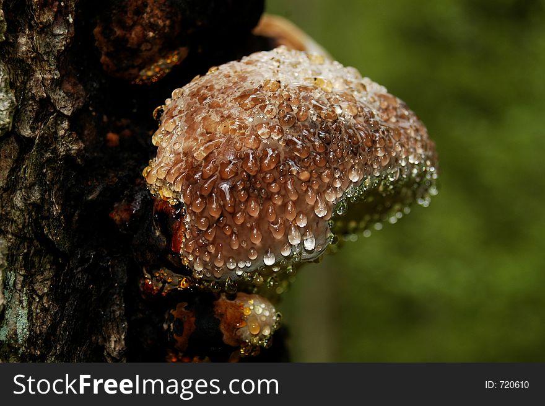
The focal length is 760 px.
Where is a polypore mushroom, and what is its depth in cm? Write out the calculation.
Location: (282, 158)
Endpoints: (153, 193), (420, 124)
Apparent span = sqrt((420 - 153)**2 + (193 - 124)**2) = 276 px
Actual span ~ 8.5 cm
Distance = focal length * actual span / apparent span = 760 * 8.5 / 276 = 23.4 cm
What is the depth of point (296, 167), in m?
0.230
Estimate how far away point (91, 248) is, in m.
0.257
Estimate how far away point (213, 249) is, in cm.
23.0
